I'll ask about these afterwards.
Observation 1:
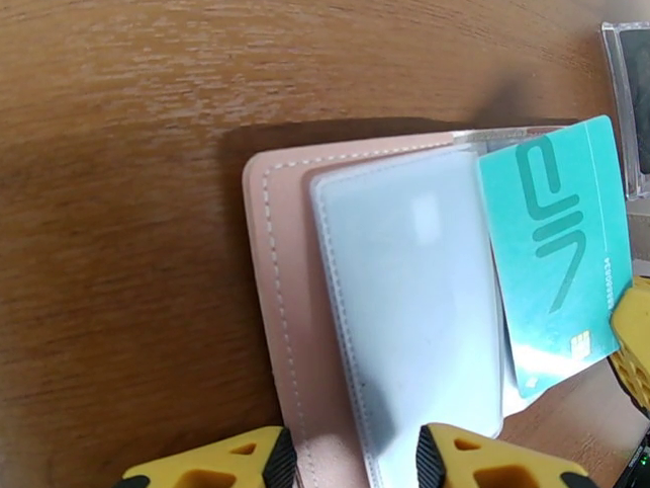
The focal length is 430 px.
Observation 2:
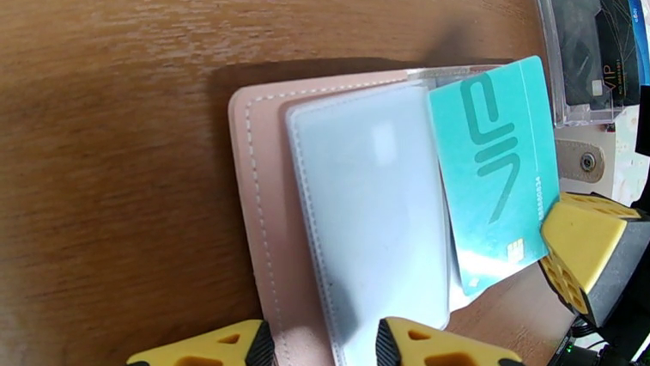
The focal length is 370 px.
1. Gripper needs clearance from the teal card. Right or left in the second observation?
left
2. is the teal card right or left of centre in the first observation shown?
right
